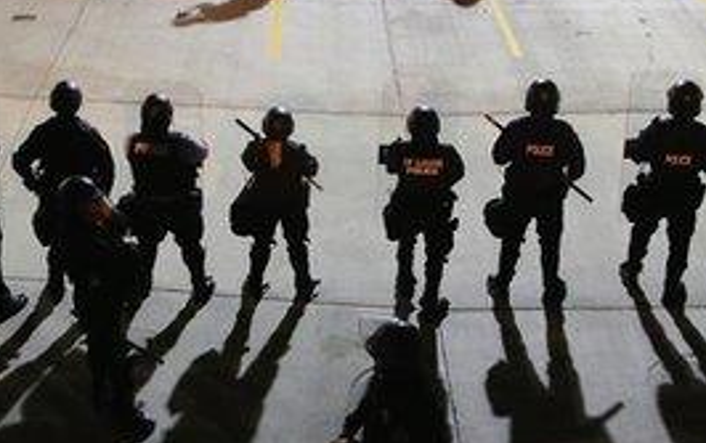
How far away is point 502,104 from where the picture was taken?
10241 mm

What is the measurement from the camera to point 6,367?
680 cm

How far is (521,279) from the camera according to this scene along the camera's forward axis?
7757mm

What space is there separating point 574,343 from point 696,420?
3.06ft

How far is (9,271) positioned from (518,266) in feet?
12.1

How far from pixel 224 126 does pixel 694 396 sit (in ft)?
16.1

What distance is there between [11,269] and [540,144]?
3.90 meters

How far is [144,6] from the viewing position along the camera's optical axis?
12701 millimetres

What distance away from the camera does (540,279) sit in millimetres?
7759

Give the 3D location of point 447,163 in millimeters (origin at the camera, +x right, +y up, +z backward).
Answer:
(579, 367, -6753)

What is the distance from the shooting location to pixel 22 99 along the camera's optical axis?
10.4 meters

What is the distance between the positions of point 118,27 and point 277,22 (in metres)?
1.80

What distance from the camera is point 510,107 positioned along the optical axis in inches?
402

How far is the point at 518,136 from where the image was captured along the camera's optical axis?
22.6ft

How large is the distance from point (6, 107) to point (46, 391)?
4.44 metres

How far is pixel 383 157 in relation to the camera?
681cm

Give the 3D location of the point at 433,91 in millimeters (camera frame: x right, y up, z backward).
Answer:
(780, 1267, -10521)

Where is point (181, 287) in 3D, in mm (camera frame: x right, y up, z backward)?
(-1204, -459, -7634)
